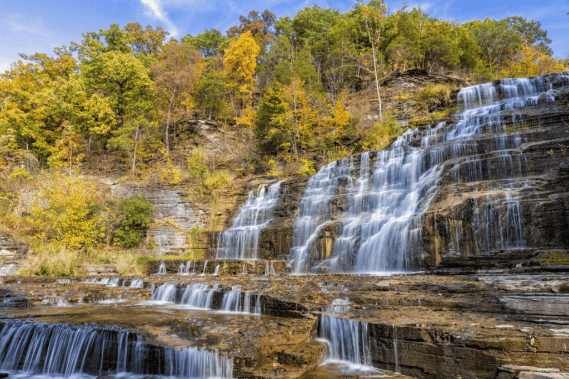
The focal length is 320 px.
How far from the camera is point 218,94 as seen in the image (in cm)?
2889

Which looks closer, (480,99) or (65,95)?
(480,99)

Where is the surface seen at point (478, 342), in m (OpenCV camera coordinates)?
(2.45, 1.93, 4.02)

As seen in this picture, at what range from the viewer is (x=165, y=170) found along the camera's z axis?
22.7 meters

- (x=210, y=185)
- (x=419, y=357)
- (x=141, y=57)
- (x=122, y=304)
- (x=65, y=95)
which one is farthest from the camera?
(x=141, y=57)

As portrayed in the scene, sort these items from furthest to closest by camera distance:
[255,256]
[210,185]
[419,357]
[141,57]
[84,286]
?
1. [141,57]
2. [210,185]
3. [255,256]
4. [84,286]
5. [419,357]

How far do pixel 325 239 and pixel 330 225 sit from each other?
60 cm

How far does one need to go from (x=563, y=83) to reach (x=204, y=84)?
24821 mm

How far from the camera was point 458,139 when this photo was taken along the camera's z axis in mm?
13586

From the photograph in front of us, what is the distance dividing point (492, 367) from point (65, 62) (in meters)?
39.2

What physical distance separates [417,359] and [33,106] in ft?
115

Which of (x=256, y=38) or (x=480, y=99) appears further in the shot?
(x=256, y=38)

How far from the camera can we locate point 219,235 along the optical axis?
52.5 ft

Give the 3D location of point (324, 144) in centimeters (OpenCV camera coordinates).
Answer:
(272, -308, 2178)

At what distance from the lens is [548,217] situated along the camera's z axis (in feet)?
25.4

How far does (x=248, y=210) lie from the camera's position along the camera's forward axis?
17.5m

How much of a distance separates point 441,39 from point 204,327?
30.9 m

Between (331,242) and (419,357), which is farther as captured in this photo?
(331,242)

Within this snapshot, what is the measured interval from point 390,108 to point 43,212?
2215 centimetres

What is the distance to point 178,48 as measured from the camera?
3112 cm

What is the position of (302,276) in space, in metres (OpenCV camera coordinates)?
(0.52, 2.60, 9.53)

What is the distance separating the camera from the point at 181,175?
22719mm

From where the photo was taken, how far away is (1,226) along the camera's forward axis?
17016mm
